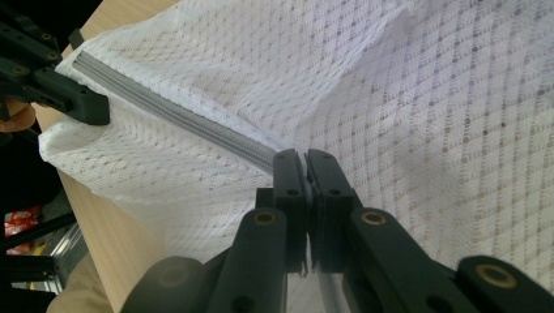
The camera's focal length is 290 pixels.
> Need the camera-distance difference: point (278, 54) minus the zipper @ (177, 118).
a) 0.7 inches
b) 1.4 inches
b
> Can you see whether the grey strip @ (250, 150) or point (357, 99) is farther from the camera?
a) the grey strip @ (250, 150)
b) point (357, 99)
b
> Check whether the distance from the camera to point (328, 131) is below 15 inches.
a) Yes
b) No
a
